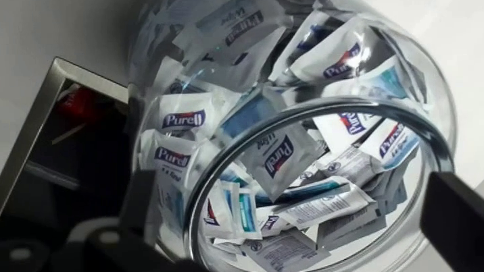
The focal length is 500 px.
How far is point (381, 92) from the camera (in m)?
0.300
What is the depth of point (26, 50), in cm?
46.6
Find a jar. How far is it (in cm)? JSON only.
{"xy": [293, 104], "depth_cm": 24.8}
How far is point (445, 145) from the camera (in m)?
0.267
